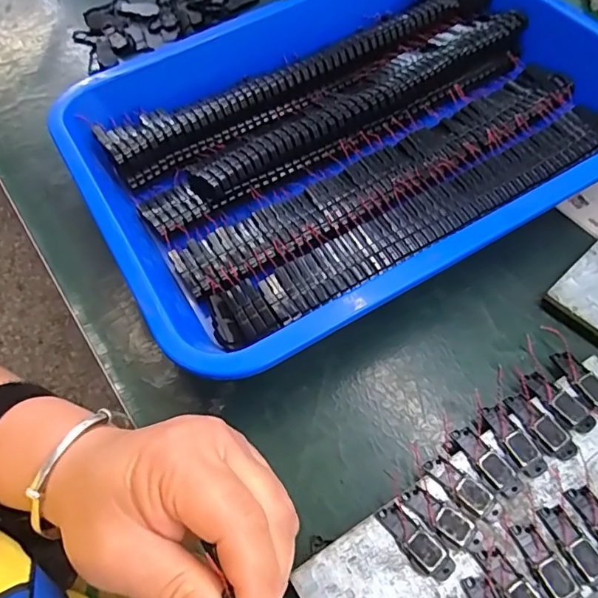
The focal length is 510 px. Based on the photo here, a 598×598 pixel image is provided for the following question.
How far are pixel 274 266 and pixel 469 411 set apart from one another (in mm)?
138

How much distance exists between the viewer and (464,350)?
0.29 metres

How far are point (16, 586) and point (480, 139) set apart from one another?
1.186ft

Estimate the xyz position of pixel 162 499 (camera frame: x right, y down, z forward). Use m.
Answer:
(-0.047, 0.070, 0.175)

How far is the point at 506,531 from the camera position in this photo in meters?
0.23

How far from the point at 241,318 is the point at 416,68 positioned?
0.23 metres

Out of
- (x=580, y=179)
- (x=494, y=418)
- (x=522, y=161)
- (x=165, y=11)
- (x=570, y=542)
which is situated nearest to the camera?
(x=570, y=542)

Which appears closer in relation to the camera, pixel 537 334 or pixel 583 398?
pixel 583 398

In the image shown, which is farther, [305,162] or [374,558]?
[305,162]

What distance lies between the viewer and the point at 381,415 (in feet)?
0.90

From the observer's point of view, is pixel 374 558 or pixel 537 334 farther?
pixel 537 334

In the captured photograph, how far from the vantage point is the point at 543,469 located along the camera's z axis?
0.24 metres

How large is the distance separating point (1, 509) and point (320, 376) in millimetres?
169

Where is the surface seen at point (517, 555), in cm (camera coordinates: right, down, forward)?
(9.9, 11.7, 22.8)

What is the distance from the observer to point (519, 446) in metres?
0.25

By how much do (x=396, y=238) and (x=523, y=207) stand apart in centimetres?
7.2

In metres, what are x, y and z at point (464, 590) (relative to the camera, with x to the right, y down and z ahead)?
(0.073, 0.130, 0.222)

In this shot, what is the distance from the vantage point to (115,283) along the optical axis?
29.27 inches

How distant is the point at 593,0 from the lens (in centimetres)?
44.9

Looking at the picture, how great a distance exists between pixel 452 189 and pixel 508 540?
8.17 inches

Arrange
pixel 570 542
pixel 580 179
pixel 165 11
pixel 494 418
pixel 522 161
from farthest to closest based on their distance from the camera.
pixel 165 11 → pixel 522 161 → pixel 580 179 → pixel 494 418 → pixel 570 542

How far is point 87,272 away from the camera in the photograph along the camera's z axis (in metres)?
0.73

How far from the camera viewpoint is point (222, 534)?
166 mm
